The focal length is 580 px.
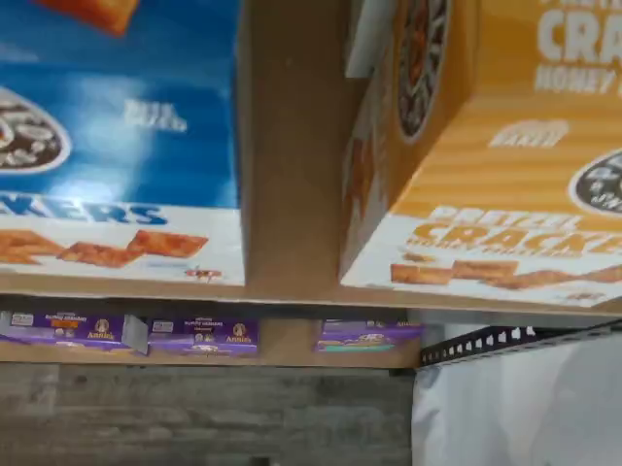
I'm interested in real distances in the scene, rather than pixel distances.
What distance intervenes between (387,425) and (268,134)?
78.1cm

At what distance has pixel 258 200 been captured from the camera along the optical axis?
0.33 metres

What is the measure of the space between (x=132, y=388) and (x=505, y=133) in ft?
3.16

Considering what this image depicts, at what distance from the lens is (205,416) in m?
0.99

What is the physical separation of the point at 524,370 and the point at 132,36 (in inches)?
36.82

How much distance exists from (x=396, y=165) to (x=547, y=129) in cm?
6.1

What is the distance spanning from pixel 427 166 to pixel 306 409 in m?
0.90

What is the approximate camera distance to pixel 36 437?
3.134ft

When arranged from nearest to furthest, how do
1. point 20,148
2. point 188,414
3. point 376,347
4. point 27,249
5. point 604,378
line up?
point 20,148
point 27,249
point 604,378
point 376,347
point 188,414

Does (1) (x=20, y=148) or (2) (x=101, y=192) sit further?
(2) (x=101, y=192)

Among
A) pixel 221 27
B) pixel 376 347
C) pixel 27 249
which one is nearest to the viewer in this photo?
pixel 221 27

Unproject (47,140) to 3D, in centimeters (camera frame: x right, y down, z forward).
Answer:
(-6.9, -2.6, 14.9)

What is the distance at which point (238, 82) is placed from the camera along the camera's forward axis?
0.14 meters

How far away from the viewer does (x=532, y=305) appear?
33.1 centimetres

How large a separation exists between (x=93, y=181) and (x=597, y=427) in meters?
0.76

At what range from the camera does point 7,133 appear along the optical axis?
0.482ft

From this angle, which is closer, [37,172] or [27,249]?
[37,172]

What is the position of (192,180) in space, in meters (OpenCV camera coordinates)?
(-0.036, -0.018, 0.166)

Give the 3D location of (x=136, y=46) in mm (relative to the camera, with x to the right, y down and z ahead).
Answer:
(-35, -38, 114)

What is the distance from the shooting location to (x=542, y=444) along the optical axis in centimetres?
86.4

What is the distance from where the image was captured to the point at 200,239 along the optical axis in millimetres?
227

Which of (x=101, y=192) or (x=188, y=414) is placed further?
(x=188, y=414)

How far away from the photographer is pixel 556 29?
11.7 centimetres
